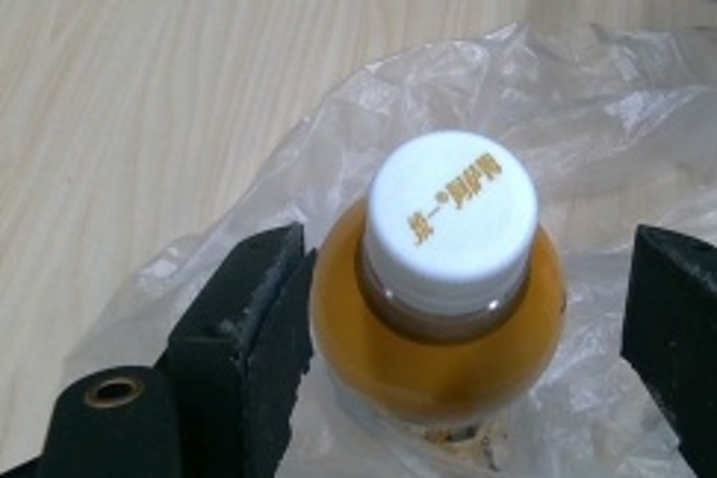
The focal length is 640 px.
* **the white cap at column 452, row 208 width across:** 2.7 cm
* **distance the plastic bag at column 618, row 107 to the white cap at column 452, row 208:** 19.6 cm
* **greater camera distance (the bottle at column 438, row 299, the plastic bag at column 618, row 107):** the plastic bag
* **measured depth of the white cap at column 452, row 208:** 10.9 cm
